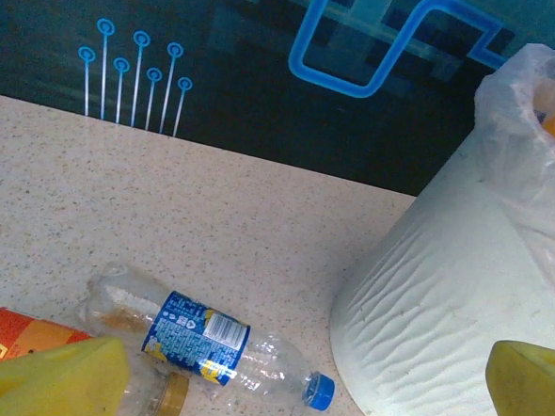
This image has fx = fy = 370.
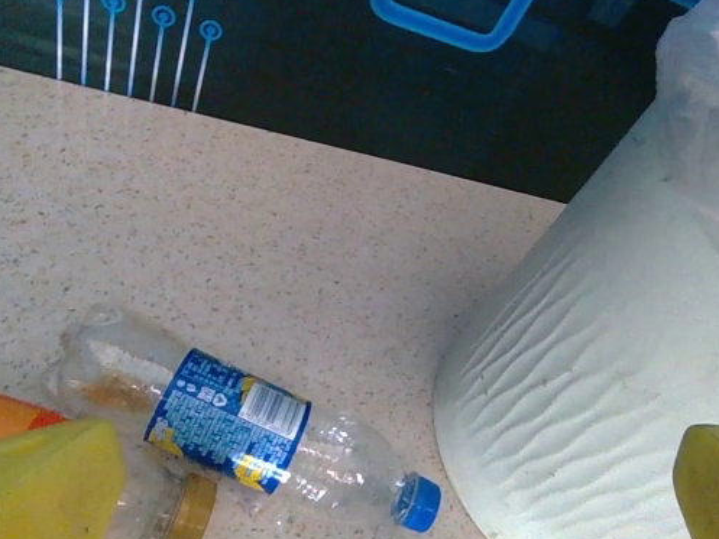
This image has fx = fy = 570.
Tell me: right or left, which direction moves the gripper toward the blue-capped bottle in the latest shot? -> Left.
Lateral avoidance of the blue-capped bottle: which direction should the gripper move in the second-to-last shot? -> Right.
